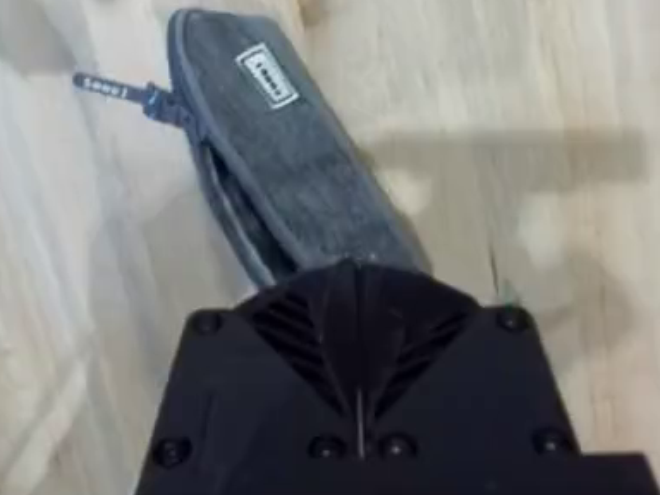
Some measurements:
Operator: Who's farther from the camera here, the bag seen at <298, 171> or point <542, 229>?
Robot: point <542, 229>
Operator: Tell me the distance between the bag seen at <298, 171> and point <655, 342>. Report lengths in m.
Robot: approx. 0.258m
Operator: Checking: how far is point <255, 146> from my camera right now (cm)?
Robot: approx. 32.5cm
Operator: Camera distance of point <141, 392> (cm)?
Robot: approx. 45.5cm
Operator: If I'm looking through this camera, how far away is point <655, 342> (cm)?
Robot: approx. 40.2cm
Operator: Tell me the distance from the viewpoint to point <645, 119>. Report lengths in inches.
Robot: approx. 14.9in
